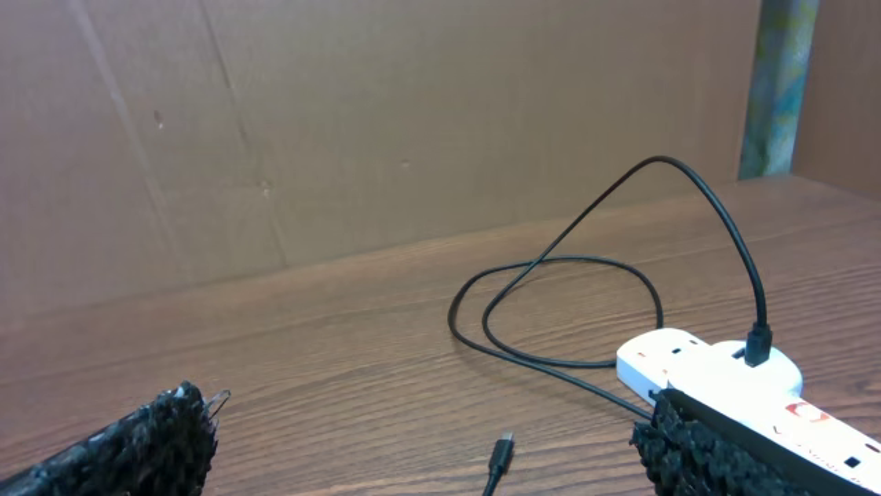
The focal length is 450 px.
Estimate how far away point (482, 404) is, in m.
0.343
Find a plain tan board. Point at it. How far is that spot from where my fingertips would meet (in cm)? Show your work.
Where the fingertips would meet: pixel (435, 410), depth ≈ 9.5 cm
Plain tan board: pixel (448, 116), depth ≈ 58.1 cm
Ahead = object depth − fingertip depth = 58.1 − 9.5 = 48.6 cm
Right of the fingertips ≈ 1.5 cm
Down from the fingertips ≈ -20.4 cm
Straight-line distance = √(ahead² + right² + down²) = √(48.6² + 1.5² + (-20.4)²) = 52.7 cm
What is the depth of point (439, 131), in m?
0.588
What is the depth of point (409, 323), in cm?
45.9
